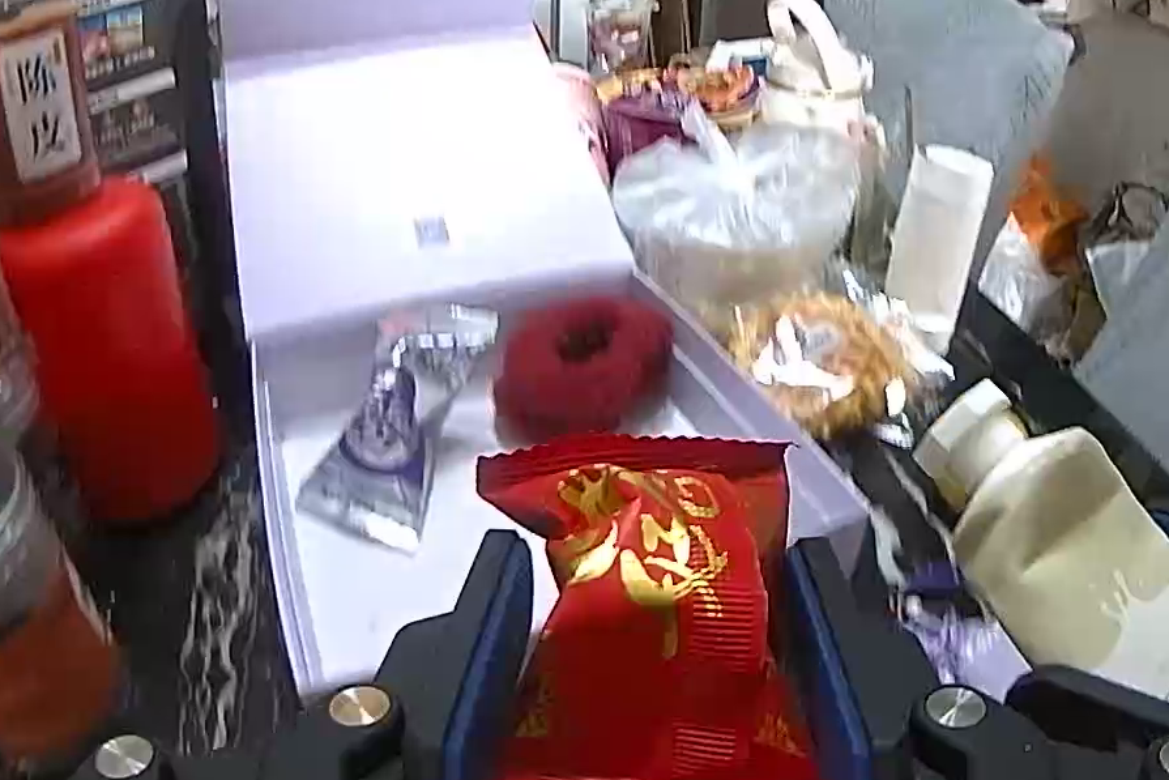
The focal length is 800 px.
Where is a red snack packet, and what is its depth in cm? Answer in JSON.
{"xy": [655, 708], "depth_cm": 9.4}
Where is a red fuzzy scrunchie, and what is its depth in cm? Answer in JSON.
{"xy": [583, 361], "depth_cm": 41.6}
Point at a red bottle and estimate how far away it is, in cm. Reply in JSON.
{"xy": [97, 284], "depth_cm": 28.0}
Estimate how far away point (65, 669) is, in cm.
21.5
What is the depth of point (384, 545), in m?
0.342
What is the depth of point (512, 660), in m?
0.100
